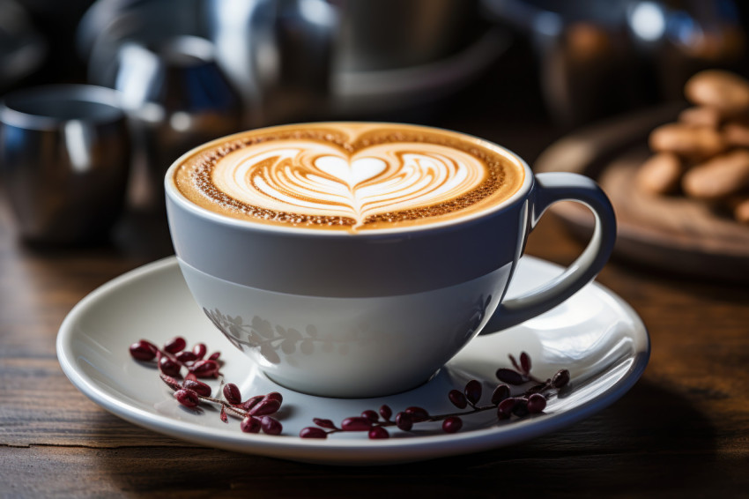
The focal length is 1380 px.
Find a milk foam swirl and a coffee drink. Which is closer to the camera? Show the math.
Milk foam swirl: pixel (347, 175), depth: about 38.7 cm
Coffee drink: pixel (365, 246), depth: about 33.8 cm
Compare the depths: 33.8 < 38.7
Closer to the camera: coffee drink
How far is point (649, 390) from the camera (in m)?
0.406
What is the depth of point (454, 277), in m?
0.350
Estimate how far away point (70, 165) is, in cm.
50.2
